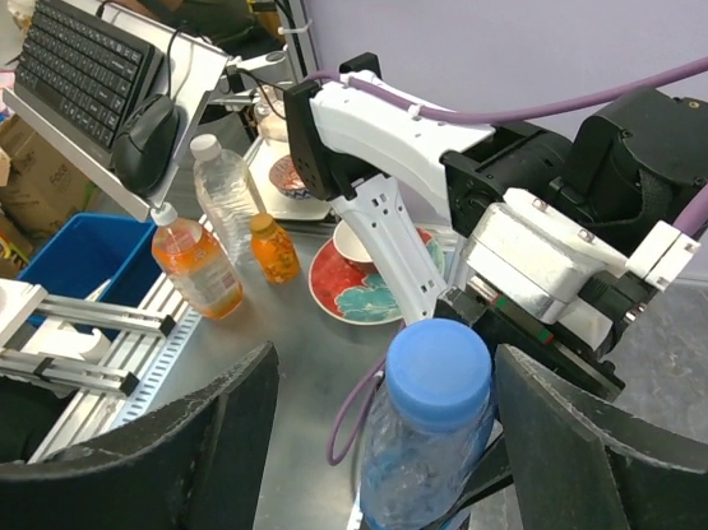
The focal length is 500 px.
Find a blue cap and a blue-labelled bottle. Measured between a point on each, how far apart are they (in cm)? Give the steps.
Blue cap: pixel (439, 362), depth ≈ 14.9 cm
Blue-labelled bottle: pixel (430, 419), depth ≈ 14.5 cm
Gap across the image ≈ 1.6 cm
Depth gap = 14.9 − 14.5 = 0.4 cm
Distance = √(gap across the image² + depth gap²) = √(1.6² + 0.4²) = 1.6 cm
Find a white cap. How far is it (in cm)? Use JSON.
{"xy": [207, 148], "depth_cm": 71.3}
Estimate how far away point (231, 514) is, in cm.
10.5
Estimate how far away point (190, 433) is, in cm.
8.6
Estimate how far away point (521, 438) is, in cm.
12.1
